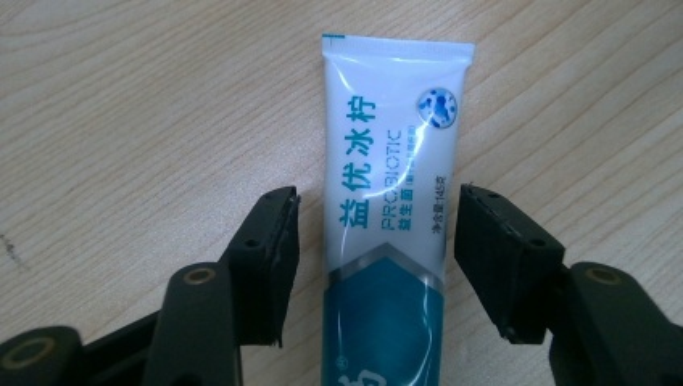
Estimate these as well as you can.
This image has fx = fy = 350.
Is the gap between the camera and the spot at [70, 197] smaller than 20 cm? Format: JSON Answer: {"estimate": true}
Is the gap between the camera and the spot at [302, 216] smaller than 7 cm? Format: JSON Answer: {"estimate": false}
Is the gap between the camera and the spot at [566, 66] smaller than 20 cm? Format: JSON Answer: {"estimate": true}
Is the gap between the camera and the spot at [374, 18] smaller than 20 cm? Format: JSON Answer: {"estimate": true}
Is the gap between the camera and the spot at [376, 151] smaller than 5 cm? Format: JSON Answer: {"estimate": false}
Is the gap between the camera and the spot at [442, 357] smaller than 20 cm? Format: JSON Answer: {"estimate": true}
